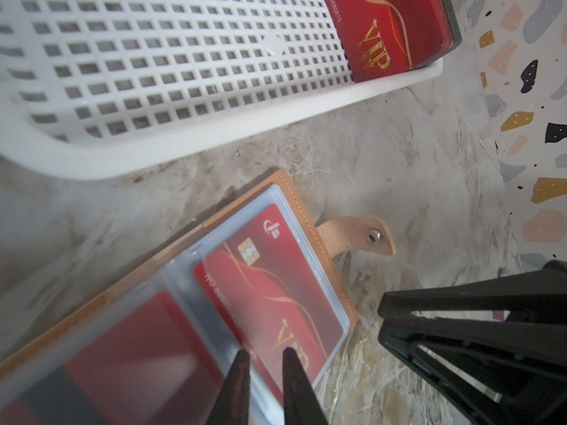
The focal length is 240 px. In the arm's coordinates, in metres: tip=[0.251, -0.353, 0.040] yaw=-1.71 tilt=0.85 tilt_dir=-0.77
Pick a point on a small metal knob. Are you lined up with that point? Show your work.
Small metal knob: pixel (374, 237)
Spot straight below the gripper: (236, 345)
Error right in the picture ~ 0.059 m
Error up in the picture ~ 0.049 m
Picture right, in the arm's axes = (cos(yaw), sin(yaw)) = (cos(-1.71), sin(-1.71)) = (-0.139, -0.990)
Picture up, in the arm's axes = (-sin(yaw), cos(yaw)) = (0.990, -0.139)
Move = error right * picture right + error up * picture up = 0.059 * (-0.139, -0.990) + 0.049 * (0.990, -0.139) = (0.040, -0.065) m
New position = tip + move = (0.251, -0.353) + (0.040, -0.065) = (0.291, -0.418) m
Length of the move = sqrt(0.040**2 + (-0.065)**2) = 0.076 m
Lined up (within 0.02 m)? 0.076 >= 0.02, so no
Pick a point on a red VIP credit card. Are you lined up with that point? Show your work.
Red VIP credit card: pixel (254, 276)
Spot straight below the gripper: (236, 345)
Error right in the picture ~ 0.003 m
Error up in the picture ~ 0.030 m
Picture right, in the arm's axes = (cos(yaw), sin(yaw)) = (cos(-1.71), sin(-1.71)) = (-0.139, -0.990)
Picture up, in the arm's axes = (-sin(yaw), cos(yaw)) = (0.990, -0.139)
Move = error right * picture right + error up * picture up = 0.003 * (-0.139, -0.990) + 0.030 * (0.990, -0.139) = (0.029, -0.007) m
New position = tip + move = (0.251, -0.353) + (0.029, -0.007) = (0.280, -0.360) m
Length of the move = sqrt(0.029**2 + (-0.007)**2) = 0.030 m
Lined up (within 0.02 m)? 0.030 >= 0.02, so no
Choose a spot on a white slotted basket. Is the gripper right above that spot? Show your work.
White slotted basket: pixel (94, 89)
Spot straight below the gripper: (236, 345)
Error right in the picture ~ -0.066 m
Error up in the picture ~ 0.097 m
Picture right, in the arm's axes = (cos(yaw), sin(yaw)) = (cos(-1.71), sin(-1.71)) = (-0.139, -0.990)
Picture up, in the arm's axes = (-sin(yaw), cos(yaw)) = (0.990, -0.139)
Move = error right * picture right + error up * picture up = -0.066 * (-0.139, -0.990) + 0.097 * (0.990, -0.139) = (0.105, 0.052) m
New position = tip + move = (0.251, -0.353) + (0.105, 0.052) = (0.356, -0.301) m
Length of the move = sqrt(0.105**2 + 0.052**2) = 0.117 m
Lined up (within 0.02 m)? 0.117 >= 0.02, so no
